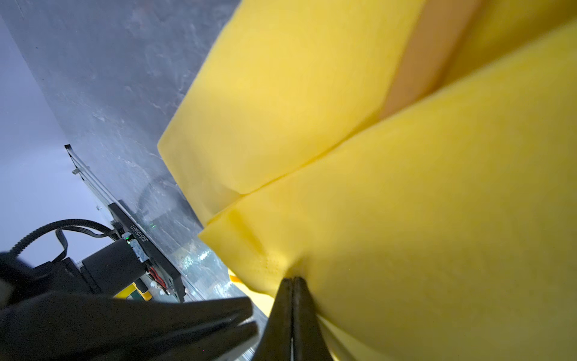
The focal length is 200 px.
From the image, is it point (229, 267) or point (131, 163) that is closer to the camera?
point (229, 267)

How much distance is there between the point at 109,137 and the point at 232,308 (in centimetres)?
20.3

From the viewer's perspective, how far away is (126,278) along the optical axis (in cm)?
27.7

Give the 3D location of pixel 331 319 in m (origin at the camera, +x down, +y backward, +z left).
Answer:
(0.054, -0.080, -0.016)

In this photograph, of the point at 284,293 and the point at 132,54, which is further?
the point at 132,54

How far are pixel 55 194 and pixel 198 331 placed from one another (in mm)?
634

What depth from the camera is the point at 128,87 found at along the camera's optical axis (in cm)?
12.3

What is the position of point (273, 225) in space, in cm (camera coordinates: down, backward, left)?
(2.0, -8.4, 0.7)

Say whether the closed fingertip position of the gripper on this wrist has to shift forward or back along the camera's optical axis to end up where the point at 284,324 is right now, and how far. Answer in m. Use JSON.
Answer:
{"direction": "back", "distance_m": 0.030}

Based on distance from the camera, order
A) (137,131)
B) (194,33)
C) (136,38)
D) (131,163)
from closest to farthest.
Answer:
1. (194,33)
2. (136,38)
3. (137,131)
4. (131,163)

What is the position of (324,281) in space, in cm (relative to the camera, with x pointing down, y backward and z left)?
(3.8, -7.8, -1.3)

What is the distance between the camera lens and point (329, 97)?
4.9cm

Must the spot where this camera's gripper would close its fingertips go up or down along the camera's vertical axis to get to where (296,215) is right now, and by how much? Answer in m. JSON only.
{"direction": "up", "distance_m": 0.036}

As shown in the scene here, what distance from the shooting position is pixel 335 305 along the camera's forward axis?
77 mm

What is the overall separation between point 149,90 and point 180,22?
50 millimetres

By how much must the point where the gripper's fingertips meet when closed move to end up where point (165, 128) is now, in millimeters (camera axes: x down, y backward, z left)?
(-75, -21, 71)

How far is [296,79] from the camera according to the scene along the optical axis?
52mm

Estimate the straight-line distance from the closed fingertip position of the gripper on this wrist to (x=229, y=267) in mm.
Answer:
38

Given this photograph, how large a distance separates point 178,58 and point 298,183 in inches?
2.75

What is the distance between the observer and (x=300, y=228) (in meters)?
0.07

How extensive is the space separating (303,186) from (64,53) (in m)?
0.25

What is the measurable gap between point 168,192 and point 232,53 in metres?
0.13

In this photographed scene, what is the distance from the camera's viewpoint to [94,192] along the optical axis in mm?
435

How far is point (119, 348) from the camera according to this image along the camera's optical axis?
7.1 centimetres

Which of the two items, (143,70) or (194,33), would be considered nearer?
(194,33)

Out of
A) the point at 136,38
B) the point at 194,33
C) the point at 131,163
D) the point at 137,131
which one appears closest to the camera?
the point at 194,33

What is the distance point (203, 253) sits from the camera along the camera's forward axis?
167mm
